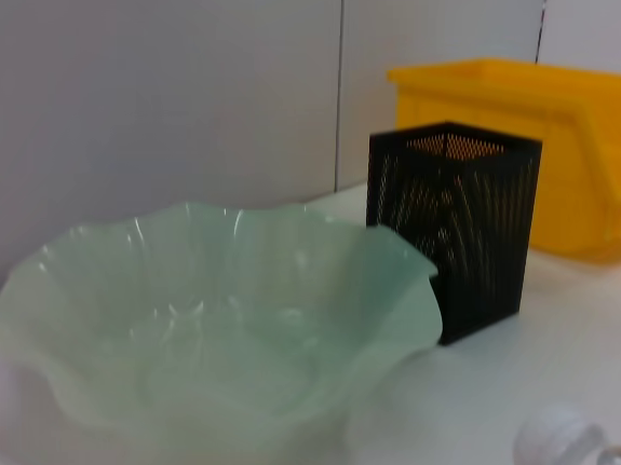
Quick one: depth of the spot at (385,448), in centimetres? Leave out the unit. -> 30.0
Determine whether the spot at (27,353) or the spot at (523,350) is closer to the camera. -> spot at (27,353)
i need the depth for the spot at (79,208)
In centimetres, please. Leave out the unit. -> 44.9
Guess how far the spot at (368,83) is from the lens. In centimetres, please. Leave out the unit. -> 63.1
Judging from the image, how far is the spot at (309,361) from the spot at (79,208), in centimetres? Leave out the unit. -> 20.2
